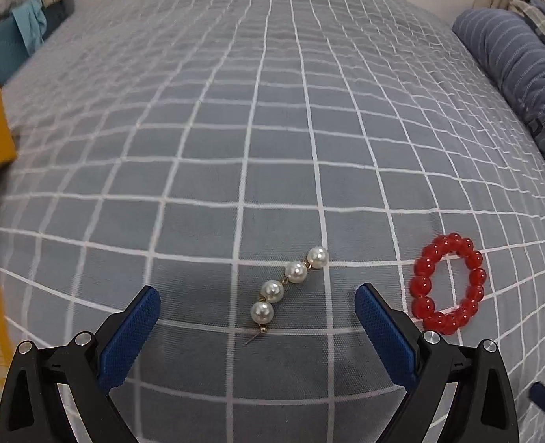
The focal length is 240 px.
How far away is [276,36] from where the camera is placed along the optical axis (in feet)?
0.978

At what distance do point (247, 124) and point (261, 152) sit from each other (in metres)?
0.035

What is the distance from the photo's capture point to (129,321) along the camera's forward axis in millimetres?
76

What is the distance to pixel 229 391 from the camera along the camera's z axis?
95 millimetres

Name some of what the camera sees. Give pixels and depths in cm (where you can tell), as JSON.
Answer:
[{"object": "pearl strand", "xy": [296, 271]}, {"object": "checked bed cover", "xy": [258, 141], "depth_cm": 17.7}]

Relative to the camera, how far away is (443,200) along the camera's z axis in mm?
164

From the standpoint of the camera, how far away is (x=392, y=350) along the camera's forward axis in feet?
0.236

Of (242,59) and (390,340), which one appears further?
(242,59)

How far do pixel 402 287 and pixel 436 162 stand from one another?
0.136m

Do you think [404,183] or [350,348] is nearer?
[350,348]

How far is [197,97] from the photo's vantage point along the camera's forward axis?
0.668ft

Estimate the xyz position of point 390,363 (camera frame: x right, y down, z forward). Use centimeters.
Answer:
(4.5, 5.2, 7.1)

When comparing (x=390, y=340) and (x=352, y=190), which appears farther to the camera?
(x=352, y=190)

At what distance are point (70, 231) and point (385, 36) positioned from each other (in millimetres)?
622

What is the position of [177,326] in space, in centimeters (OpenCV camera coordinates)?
(-4.8, 5.4, 11.0)

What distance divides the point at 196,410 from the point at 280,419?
0.136 ft

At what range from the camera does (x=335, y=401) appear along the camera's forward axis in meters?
0.095

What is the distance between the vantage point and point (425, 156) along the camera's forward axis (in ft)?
0.619
